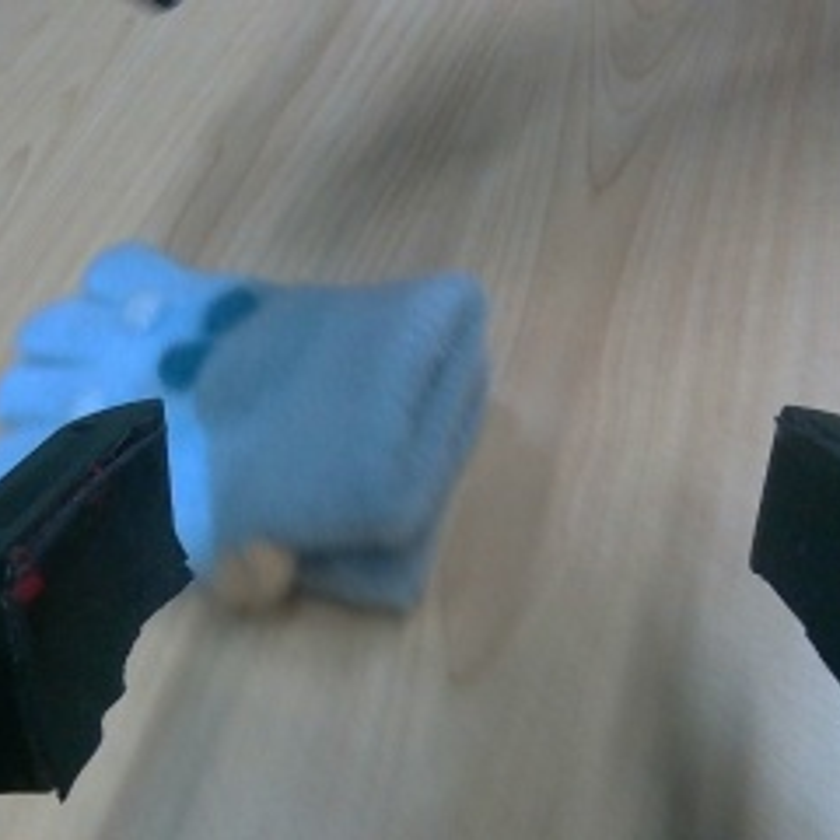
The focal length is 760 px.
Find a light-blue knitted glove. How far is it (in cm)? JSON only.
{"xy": [316, 379], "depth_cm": 14.8}
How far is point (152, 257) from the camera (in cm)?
19.6
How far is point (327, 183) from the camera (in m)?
0.229
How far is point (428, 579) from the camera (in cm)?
15.1
